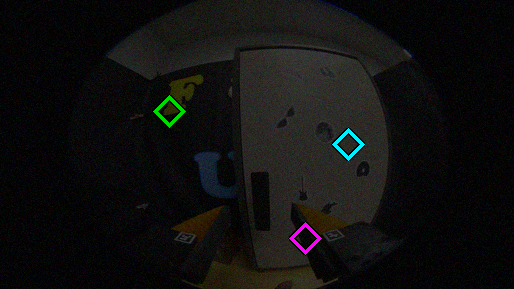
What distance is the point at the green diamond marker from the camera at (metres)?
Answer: 0.738 m
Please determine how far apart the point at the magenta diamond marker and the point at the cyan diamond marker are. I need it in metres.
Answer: 0.239 m
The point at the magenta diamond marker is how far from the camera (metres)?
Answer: 0.083 m
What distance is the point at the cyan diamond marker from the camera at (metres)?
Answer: 0.239 m
